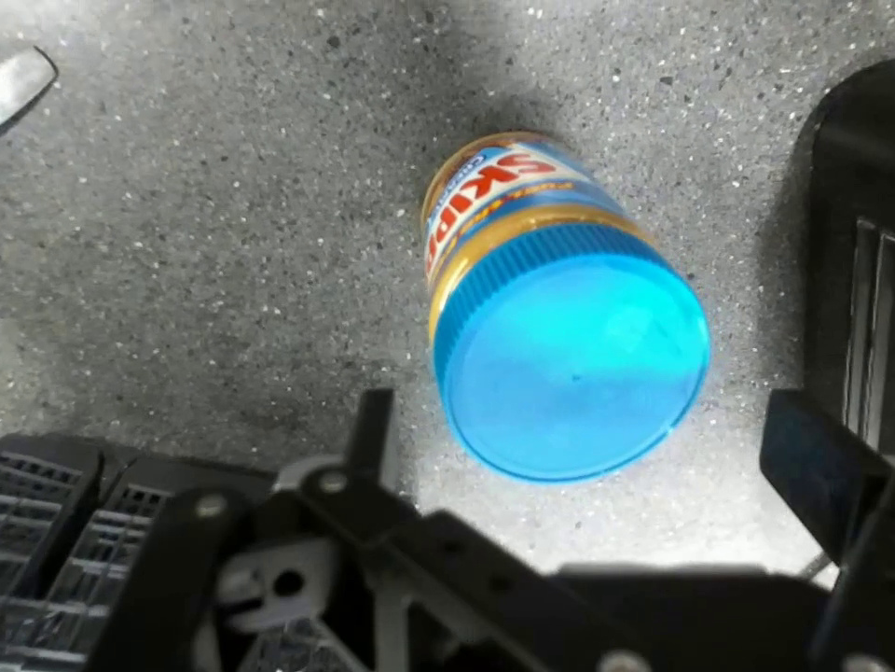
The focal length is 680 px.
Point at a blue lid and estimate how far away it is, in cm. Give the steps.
Location: (570, 332)
Opposite edges: (470, 451), (662, 258)
Size in the image = √((662 − 470)² + (451 − 258)²) = 272 px
True size ≈ 6.8 cm
Distance = focal length × true size ÷ size in the image = 680 × 6.8 ÷ 272 = 17.0 cm
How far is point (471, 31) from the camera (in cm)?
25.6
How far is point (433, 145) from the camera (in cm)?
27.4
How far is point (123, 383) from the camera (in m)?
0.315
